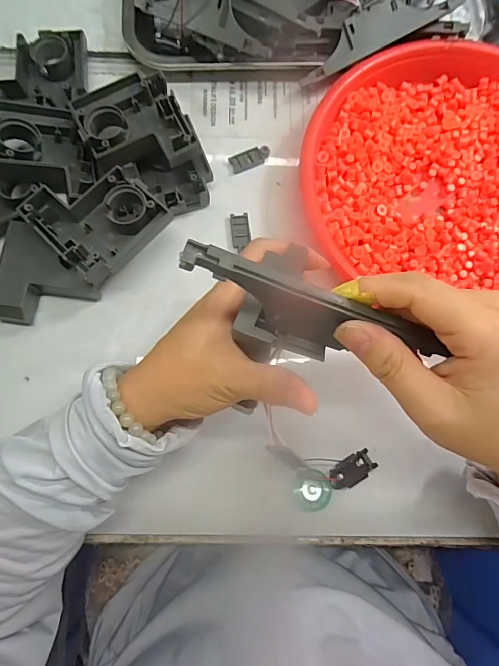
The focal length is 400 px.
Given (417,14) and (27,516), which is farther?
(417,14)

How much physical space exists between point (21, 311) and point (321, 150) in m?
0.262

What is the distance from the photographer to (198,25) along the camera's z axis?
12.99 inches

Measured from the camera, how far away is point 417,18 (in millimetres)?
330

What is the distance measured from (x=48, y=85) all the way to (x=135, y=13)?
10.0 cm

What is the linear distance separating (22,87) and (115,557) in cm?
46.0

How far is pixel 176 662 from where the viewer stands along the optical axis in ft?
0.824

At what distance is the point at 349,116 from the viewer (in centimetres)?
33.5

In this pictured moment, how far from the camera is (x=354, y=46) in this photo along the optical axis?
1.108ft

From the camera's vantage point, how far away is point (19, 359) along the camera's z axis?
1.003ft

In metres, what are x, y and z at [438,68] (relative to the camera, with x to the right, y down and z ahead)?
(0.166, -0.233, 0.354)

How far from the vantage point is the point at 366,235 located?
310 mm

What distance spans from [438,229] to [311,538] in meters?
0.259

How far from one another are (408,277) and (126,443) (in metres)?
0.160

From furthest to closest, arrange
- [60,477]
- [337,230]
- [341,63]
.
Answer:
[341,63]
[337,230]
[60,477]

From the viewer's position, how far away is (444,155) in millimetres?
335

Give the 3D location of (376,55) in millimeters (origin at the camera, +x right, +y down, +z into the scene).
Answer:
(107, -233, 337)

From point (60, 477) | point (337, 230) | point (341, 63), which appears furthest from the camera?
point (341, 63)

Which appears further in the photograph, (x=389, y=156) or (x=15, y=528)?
(x=389, y=156)

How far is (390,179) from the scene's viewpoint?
0.332 meters

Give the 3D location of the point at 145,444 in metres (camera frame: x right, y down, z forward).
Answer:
(-0.056, 0.060, 0.217)

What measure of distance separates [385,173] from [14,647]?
43.3cm

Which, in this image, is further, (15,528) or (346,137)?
(346,137)
